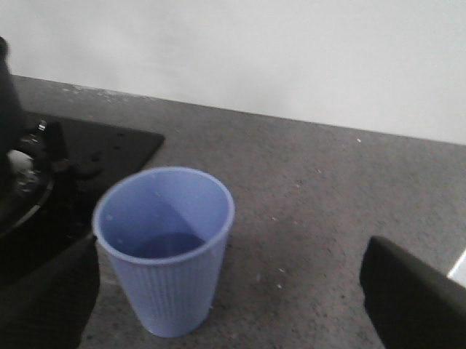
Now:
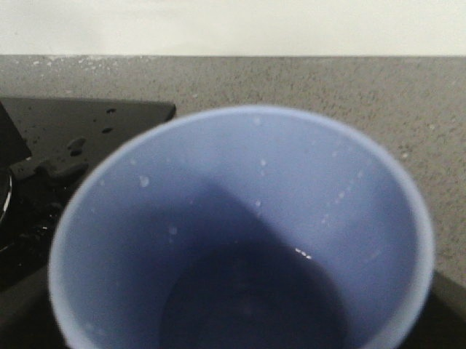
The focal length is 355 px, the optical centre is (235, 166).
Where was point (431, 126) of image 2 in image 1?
[319, 171]
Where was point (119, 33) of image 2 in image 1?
[130, 79]
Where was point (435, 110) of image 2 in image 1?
[325, 162]
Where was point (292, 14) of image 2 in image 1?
[251, 86]
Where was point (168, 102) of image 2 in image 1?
[160, 134]
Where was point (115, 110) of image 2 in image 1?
[123, 135]
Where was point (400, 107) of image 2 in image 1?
[306, 157]
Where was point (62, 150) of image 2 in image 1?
[87, 156]
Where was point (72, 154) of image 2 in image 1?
[93, 160]
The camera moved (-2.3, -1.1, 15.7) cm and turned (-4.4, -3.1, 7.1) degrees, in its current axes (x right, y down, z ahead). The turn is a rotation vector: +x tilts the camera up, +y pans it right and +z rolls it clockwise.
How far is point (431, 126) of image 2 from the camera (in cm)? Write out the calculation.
Same point in image 1: (319, 171)
Lens distortion: small
With the camera's turn undone = (319, 171) rotated by (4.4, 3.1, -7.1) degrees = (338, 132)
Parallax in x = 338 - 431 = -93 px
Pixels from centre = 338 - 235 = 103 px
Depth = (focal length × move right - pixels from centre × move ahead) / parallax = (355 × (-2.3) - 103 × 15.7) / (-93) = (-816.5 - 1617.1) / (-93) = -2433.6 / (-93) = 26.2 cm
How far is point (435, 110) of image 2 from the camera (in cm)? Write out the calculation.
Same point in image 1: (325, 162)
Lens distortion: small
With the camera's turn undone = (325, 162) rotated by (4.4, 3.1, -7.1) degrees = (343, 122)
Parallax in x = 343 - 435 = -92 px
Pixels from centre = 343 - 235 = 108 px
Depth = (focal length × move right - pixels from centre × move ahead) / parallax = (355 × (-2.3) - 108 × 15.7) / (-92) = (-816.5 - 1695.6) / (-92) = -2512.1 / (-92) = 27.3 cm
